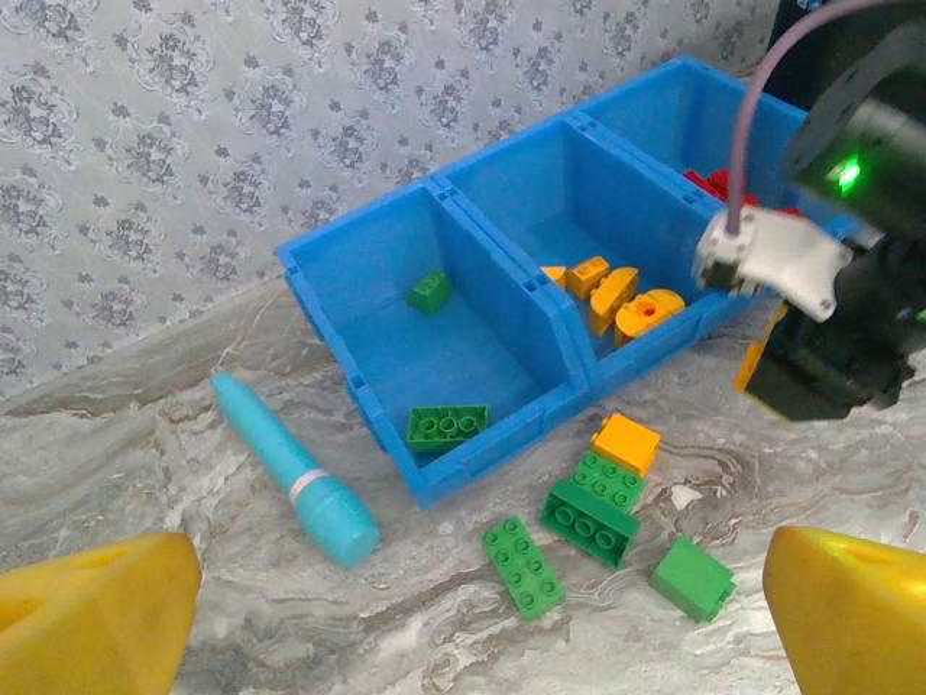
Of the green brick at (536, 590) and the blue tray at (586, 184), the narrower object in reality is the green brick.
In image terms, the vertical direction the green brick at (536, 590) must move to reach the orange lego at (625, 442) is up.
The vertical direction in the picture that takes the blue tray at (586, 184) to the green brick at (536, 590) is down.
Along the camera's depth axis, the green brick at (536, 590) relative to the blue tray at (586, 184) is closer.
